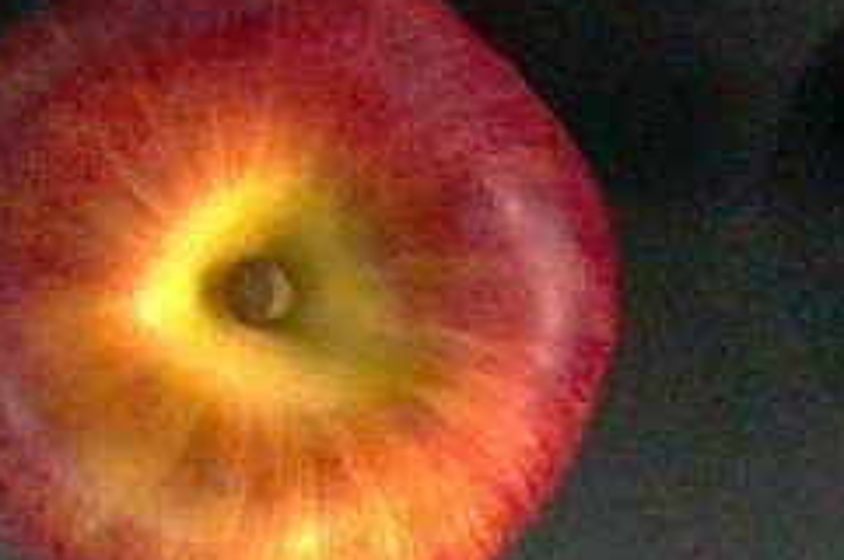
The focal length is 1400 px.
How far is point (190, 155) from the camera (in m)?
0.14
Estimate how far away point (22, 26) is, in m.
0.15
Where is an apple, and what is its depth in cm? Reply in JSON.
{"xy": [257, 264], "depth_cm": 13.9}
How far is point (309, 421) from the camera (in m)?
0.14
